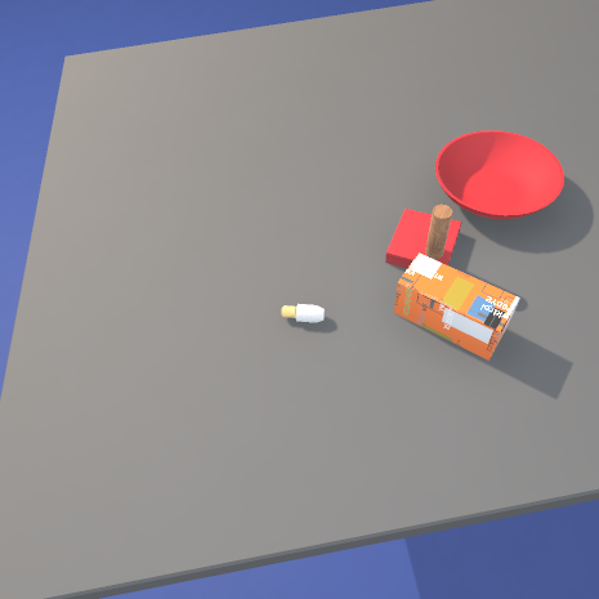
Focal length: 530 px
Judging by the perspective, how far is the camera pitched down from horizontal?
55°

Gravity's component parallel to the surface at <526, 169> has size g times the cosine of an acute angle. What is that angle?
51°

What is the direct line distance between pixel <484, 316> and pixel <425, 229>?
5 inches

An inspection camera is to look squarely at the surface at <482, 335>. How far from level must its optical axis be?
0°

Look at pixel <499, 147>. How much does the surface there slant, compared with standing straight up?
39°

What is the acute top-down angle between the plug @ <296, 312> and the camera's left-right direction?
9°

